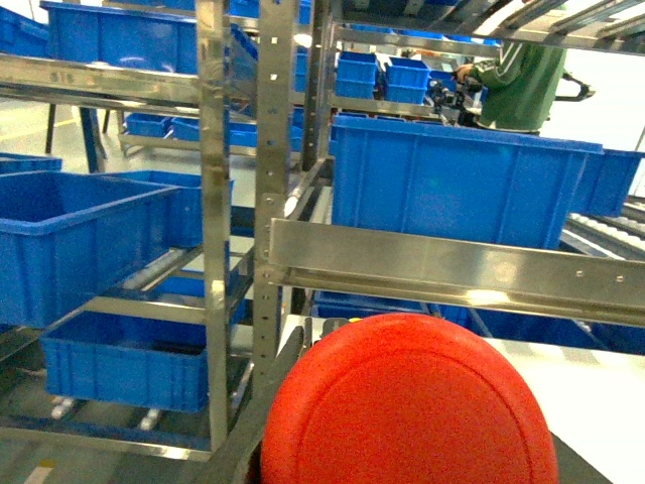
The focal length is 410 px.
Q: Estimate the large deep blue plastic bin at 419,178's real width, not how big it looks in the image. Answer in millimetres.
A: It measures about 146 mm.
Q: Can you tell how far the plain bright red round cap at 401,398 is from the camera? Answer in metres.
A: 0.063 m.
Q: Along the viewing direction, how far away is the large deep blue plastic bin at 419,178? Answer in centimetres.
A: 54.6 cm or so.
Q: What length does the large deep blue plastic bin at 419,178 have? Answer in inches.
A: 12.7 in end to end.
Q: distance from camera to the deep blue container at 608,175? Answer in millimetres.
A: Around 1024 mm.
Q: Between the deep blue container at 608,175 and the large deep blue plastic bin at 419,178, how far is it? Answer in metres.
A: Somewhere around 0.760 m.
